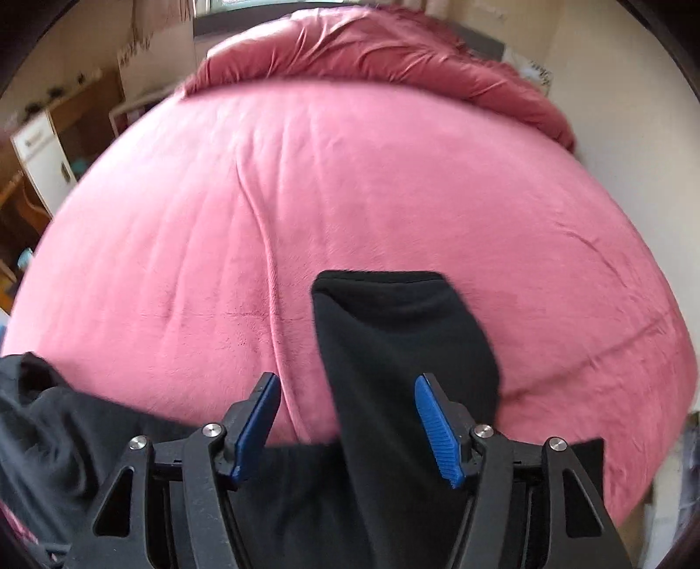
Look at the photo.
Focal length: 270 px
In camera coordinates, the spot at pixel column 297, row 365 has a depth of 193 mm.
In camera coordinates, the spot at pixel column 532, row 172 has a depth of 440 mm.
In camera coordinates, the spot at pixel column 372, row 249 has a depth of 257 mm.
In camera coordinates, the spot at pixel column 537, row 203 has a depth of 365 mm.
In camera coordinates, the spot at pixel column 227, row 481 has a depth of 61 mm.
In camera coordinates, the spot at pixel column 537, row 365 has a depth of 212 mm.
